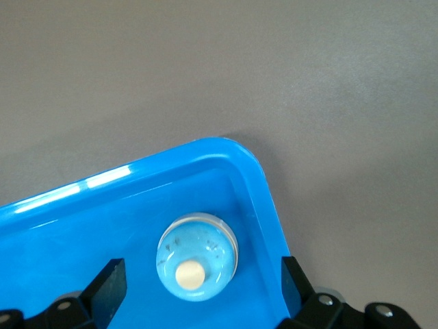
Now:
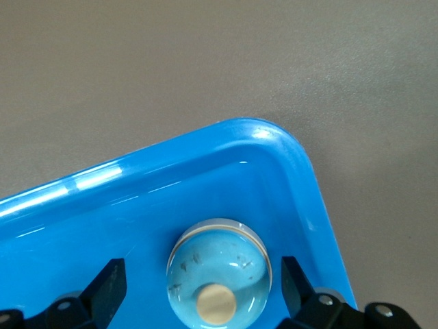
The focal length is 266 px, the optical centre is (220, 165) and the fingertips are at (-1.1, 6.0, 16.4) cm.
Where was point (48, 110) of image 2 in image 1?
[67, 126]
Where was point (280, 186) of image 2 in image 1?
[243, 189]
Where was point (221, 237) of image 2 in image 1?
[196, 226]
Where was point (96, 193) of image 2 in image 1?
[103, 192]
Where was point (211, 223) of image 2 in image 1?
[191, 215]
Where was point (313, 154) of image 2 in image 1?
[273, 163]
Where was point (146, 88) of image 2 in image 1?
[143, 110]
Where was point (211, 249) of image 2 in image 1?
[188, 235]
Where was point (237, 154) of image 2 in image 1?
[212, 164]
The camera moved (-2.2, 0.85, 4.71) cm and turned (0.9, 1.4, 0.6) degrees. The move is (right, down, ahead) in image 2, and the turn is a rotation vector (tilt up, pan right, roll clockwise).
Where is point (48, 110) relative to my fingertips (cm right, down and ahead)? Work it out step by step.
Same point in image 1: (67, 126)
Lens distortion: small
Corrected for the turn = (67, 126) rotated by (-0.9, -1.4, -0.6) degrees = (58, 131)
Parallax in y = 131 − 110 = 21 px
Pixels from centre = 131 − 165 = -34 px
Depth = (focal length × move down − pixels from centre × move ahead) ÷ parallax = (266 × 0.85 − (-34) × 4.71) ÷ 21 = (226.1 − (-160.14)) ÷ 21 = 386.24 ÷ 21 = 18.4 cm
Right of the camera ≈ -12.1 cm
Down from the camera ≈ -3.9 cm
From the fingertips = (right, down, depth) − fingertips = (-12.1, -3.9, 18.4) − (-1.1, 6.0, 16.4) = (-11.0, -9.9, 2.0) cm
Would the fingertips close on that exact spot? no
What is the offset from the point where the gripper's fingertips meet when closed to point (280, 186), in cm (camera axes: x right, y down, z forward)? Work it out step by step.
Same point in image 1: (243, 189)
Lens distortion: small
Corrected for the turn = (243, 189) rotated by (-0.9, -1.4, -0.6) degrees = (237, 193)
Parallax in x = 237 − 280 = -43 px
Pixels from centre = 237 − 220 = 17 px
Depth = (focal length × move right − pixels from centre × move ahead) ÷ parallax = (266 × (-2.2) − 17 × 4.71) ÷ (-43) = (-585.2 − 80.07) ÷ (-43) = -665.27 ÷ (-43) = 15.5 cm
Right of the camera = (x − centre x) × depth ÷ focal length = (280 − 220) × 15.5 ÷ 266 = 3.5 cm
Down from the camera = (y − centre y) × depth ÷ focal length = (186 − 165) × 15.5 ÷ 266 = 1.2 cm
From the fingertips = (right, down, depth) − fingertips = (3.5, 1.2, 15.5) − (-1.1, 6.0, 16.4) = (4.6, -4.8, -0.9) cm
Would the fingertips close on that exact spot? no
